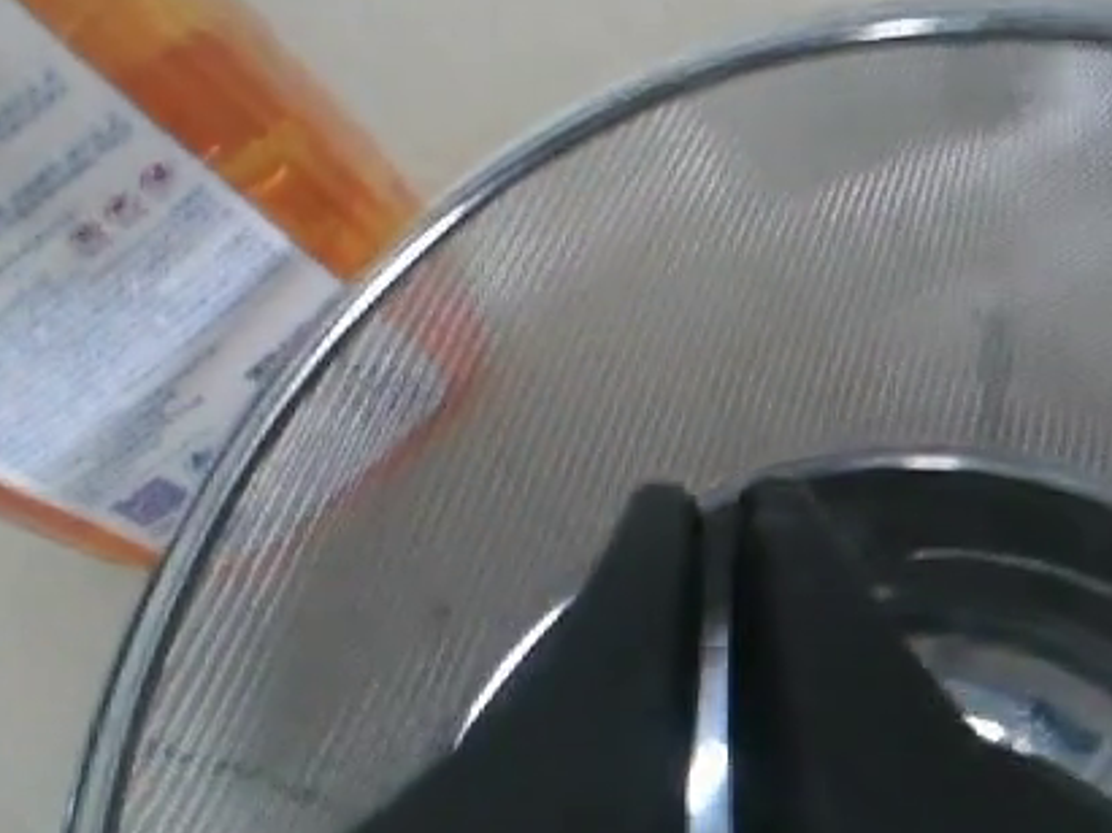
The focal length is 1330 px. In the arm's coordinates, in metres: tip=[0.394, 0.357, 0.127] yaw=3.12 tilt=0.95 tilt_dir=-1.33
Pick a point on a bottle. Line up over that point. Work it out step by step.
Bottle: at (117, 196)
Going straight down, the gripper lands at: (964, 796)
Gap right in the image ≈ -0.100 m
Gap up in the image ≈ 0.070 m
Image right, in the arm's axes = (cos(yaw), sin(yaw)) = (cos(3.12), sin(3.12)) = (-1.000, 0.022)
Image up, in the arm's axes = (-sin(yaw), cos(yaw)) = (-0.022, -1.000)
Move = gap right × image right + gap up × image up = -0.100 × (-1.000, 0.022) + 0.070 × (-0.022, -1.000) = (0.098, -0.072) m
New position = tip + move = (0.394, 0.357) + (0.098, -0.072) = (0.492, 0.285) m
Length of the move = √(0.098² + (-0.072)²) = 0.122 m
Already lined up (within 0.02 m)? 0.122 ≥ 0.02, so no
